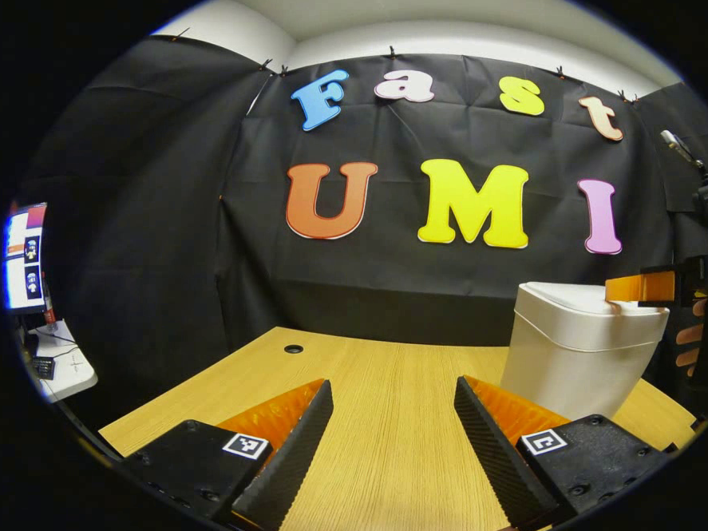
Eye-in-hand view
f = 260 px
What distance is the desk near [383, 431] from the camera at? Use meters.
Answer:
0.333
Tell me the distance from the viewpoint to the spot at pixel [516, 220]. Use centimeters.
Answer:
64.0
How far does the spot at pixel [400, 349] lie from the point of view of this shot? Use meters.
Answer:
0.677
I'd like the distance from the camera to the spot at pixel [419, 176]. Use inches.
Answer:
28.2
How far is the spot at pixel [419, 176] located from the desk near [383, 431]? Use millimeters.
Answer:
745
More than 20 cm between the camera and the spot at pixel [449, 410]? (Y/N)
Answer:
Y.
